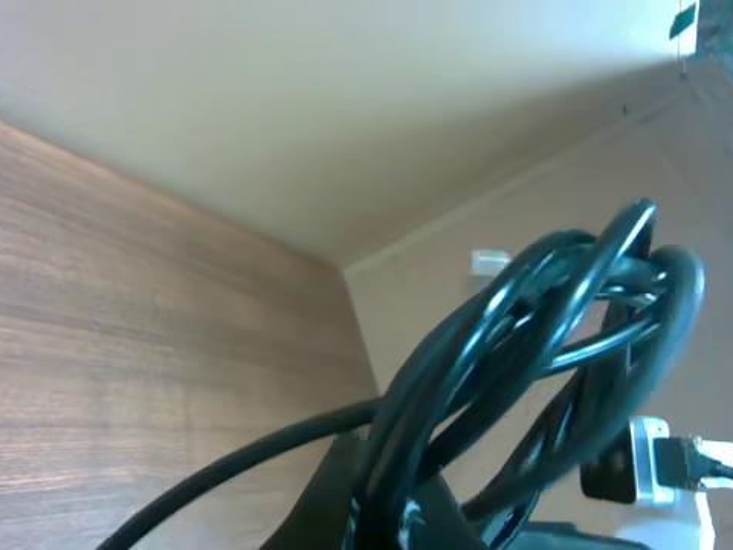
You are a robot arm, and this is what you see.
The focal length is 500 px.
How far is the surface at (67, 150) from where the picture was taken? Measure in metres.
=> 0.601m
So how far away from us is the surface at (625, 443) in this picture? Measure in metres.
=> 0.248m
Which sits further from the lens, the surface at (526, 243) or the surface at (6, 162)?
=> the surface at (526, 243)
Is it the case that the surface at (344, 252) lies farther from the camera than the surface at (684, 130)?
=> yes
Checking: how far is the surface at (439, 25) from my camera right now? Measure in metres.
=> 0.613m
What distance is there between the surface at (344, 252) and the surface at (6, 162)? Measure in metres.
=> 0.606m
